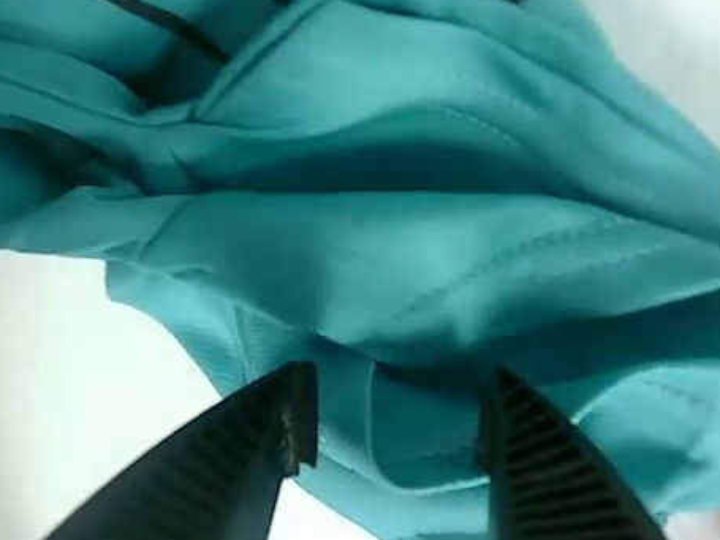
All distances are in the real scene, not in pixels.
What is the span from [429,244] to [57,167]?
0.075 metres

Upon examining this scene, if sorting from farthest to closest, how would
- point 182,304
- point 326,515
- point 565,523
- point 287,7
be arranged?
point 326,515
point 182,304
point 287,7
point 565,523

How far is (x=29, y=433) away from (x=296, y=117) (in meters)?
0.134

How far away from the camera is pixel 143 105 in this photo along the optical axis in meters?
0.134

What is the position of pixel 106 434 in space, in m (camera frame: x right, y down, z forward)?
(-0.072, 0.047, 0.201)

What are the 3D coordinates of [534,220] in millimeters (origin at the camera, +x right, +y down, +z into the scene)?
(31, -9, 126)

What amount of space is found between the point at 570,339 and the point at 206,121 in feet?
0.254

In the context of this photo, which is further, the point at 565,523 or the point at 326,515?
the point at 326,515

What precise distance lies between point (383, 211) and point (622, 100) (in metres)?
0.047

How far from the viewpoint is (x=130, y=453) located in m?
0.204

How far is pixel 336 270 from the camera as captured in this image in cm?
12.6

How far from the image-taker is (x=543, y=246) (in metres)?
0.127

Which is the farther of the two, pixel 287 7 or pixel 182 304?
pixel 182 304

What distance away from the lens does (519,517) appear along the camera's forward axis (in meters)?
0.091

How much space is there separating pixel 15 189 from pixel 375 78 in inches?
2.77

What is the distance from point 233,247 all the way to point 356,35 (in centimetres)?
4.2

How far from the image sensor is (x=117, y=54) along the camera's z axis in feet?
0.440

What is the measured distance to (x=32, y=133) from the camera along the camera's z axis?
0.454ft

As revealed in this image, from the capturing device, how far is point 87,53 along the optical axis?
0.132m

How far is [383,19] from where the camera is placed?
12.2 cm

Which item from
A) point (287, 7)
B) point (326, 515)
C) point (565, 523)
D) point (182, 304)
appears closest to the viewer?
point (565, 523)

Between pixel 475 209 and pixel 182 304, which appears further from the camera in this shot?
pixel 182 304

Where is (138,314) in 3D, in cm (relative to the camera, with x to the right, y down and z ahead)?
(-5.6, 1.1, 17.9)
